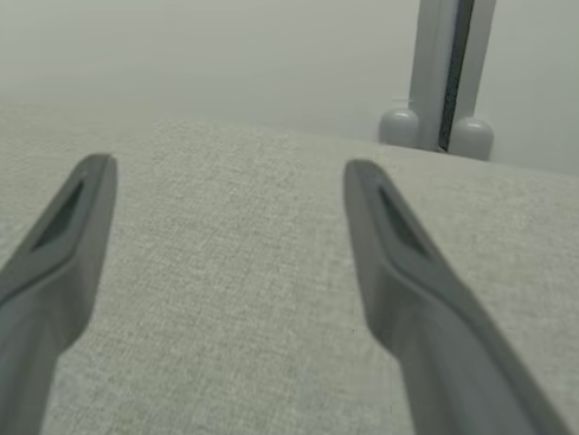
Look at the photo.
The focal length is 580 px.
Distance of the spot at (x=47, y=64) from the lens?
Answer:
Maybe 71.6 centimeters.
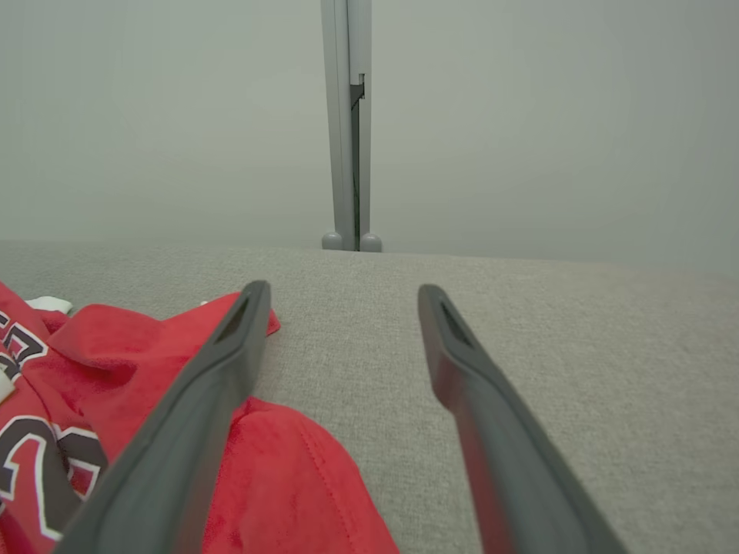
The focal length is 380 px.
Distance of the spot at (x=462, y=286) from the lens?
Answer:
Maybe 32.8 centimeters.
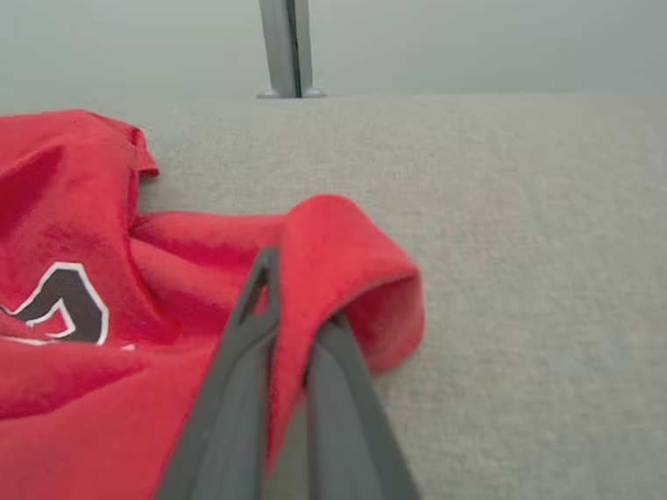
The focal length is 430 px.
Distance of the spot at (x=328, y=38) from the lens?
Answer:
Maybe 57.3 centimeters.
